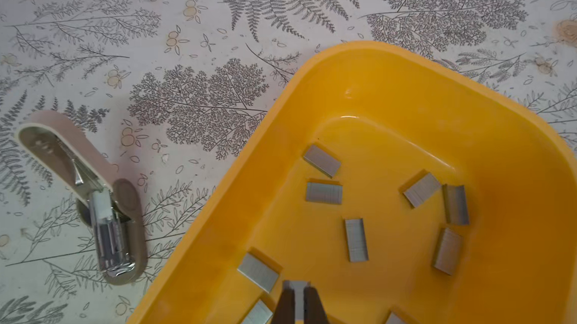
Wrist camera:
Q1. From the wrist camera's view, if the gripper slides right, is it moving away from or toward the staples?
A1. toward

Q2. If the staples slid a bit leftward in the camera's view, would the room between it and the gripper become larger or smaller?
A2. smaller

